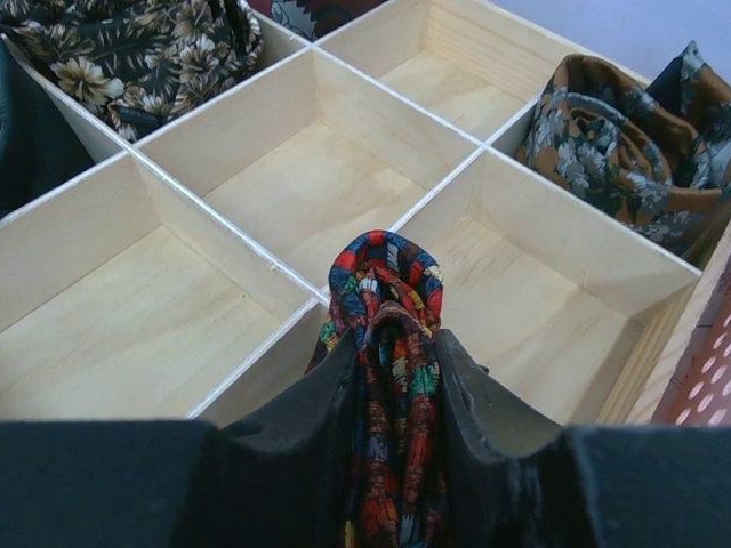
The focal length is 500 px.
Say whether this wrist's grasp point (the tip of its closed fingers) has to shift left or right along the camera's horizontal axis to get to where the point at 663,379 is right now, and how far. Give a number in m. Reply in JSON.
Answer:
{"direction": "right", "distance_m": 0.093}

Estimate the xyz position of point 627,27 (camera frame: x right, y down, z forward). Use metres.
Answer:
(0.151, -0.142, 0.273)

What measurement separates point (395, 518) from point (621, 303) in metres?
0.178

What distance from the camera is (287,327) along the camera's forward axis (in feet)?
0.556

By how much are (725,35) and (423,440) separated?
0.906 feet

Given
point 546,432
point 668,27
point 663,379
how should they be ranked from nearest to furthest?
point 546,432
point 663,379
point 668,27

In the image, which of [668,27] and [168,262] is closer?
[168,262]

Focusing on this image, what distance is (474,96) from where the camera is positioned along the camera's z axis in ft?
1.036

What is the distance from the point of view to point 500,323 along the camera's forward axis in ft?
0.735

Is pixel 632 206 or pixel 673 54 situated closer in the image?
pixel 632 206

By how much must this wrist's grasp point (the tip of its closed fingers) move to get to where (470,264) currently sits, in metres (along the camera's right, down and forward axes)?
(0.041, -0.025, 0.093)

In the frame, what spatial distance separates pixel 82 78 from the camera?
244 mm

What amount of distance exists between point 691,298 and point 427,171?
5.36 inches

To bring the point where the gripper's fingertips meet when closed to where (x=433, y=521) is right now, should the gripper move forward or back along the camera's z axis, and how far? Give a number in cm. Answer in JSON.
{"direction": "back", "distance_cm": 5.4}

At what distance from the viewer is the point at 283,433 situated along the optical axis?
7.3cm

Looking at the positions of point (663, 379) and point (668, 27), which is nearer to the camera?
point (663, 379)

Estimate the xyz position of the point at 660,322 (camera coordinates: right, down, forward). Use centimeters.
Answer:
(12.7, 2.1, 20.1)

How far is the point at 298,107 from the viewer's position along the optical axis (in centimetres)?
27.6

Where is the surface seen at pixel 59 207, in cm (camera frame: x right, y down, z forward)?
(-11.9, -2.6, 20.2)

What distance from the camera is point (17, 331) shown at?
0.215m

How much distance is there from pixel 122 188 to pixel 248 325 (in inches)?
3.12

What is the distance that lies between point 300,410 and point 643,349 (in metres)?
0.174

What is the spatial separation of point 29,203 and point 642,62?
31.4 centimetres

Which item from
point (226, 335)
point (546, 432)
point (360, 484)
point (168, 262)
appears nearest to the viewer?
point (546, 432)

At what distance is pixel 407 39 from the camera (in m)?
0.319

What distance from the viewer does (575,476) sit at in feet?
0.115

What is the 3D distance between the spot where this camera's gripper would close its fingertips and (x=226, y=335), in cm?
9.7
